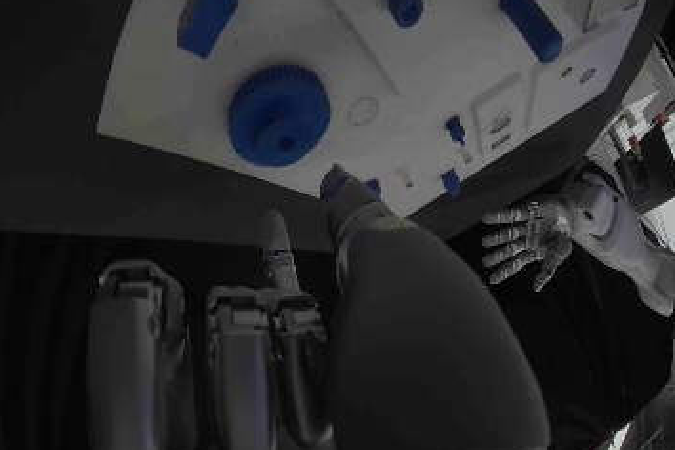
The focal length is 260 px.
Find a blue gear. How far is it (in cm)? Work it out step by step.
Position in the image: (279, 117)
Endpoints: (278, 63), (278, 166)
Size in the image = 166 - 63 = 103 px
True size: about 5.1 cm
Distance = focal length * true size / size in the image = 260 * 5.1 / 103 = 12.9 cm
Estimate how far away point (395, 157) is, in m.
0.236
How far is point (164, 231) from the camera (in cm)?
20.0
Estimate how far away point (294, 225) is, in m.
0.292
